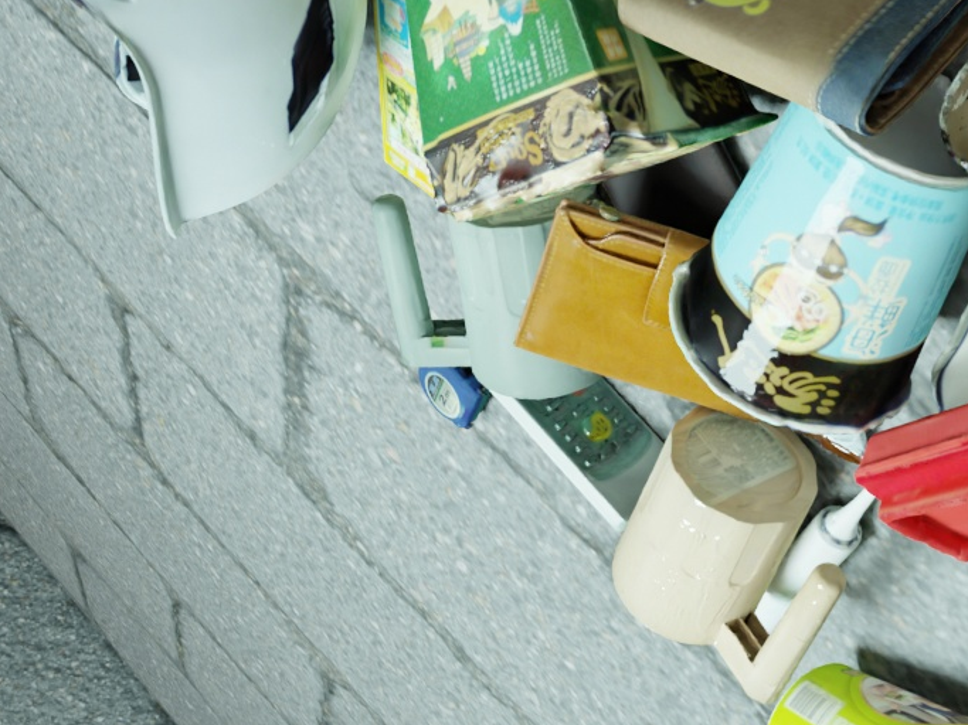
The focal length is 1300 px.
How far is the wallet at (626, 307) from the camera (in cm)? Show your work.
Opposite edges: (515, 344), (749, 416)
Real span: about 11.6 cm
Span in the image = sqrt((749 - 515)^2 + (416 - 344)^2) = 245 px
Depth = focal length * real span / span in the image = 1300 * 11.6 / 245 = 61.6 cm
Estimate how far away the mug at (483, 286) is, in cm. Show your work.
Opposite edges: (373, 203), (596, 380)
Real span: about 15.2 cm
Span in the image = sqrt((596 - 373)^2 + (380 - 203)^2) = 285 px
Depth = focal length * real span / span in the image = 1300 * 15.2 / 285 = 69.3 cm
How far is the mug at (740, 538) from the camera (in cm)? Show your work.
Opposite edges: (795, 434), (674, 641)
Real span: about 12.3 cm
Span in the image = sqrt((795 - 674)^2 + (641 - 434)^2) = 240 px
Depth = focal length * real span / span in the image = 1300 * 12.3 / 240 = 66.6 cm
